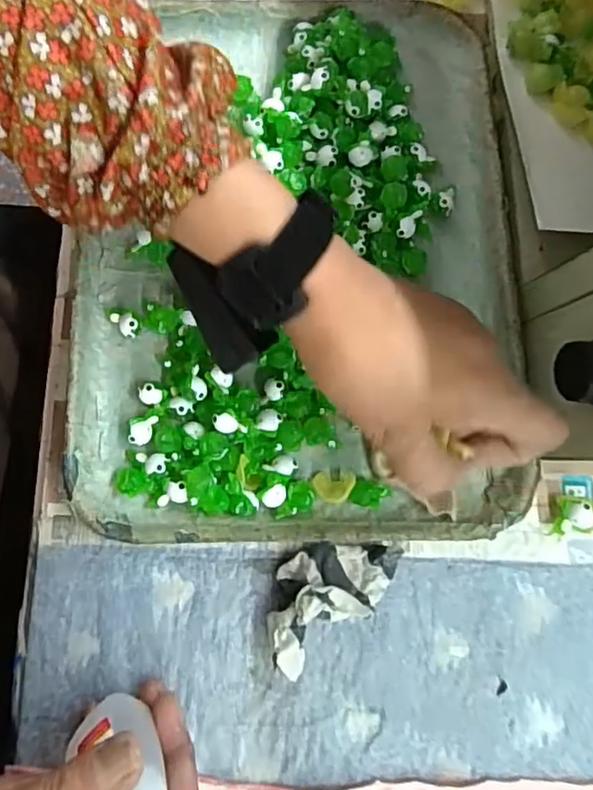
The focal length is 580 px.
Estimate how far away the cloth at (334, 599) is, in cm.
31.4
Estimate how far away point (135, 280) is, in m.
0.34
